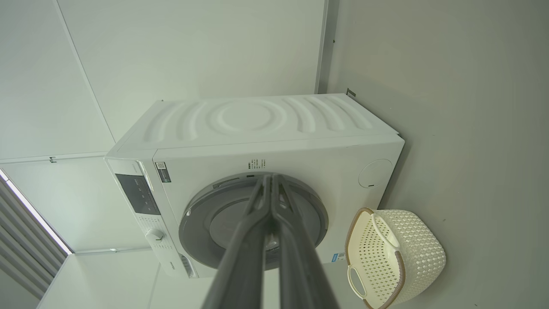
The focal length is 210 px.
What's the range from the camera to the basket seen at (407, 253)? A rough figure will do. Approximately 18 inches.
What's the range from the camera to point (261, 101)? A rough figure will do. Approximately 31 inches.
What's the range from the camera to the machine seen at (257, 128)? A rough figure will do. Approximately 24 inches.
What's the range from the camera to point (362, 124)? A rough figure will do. Approximately 26 inches.
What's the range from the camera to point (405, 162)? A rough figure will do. Approximately 24 inches.
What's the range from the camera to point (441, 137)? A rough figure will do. Approximately 19 inches.
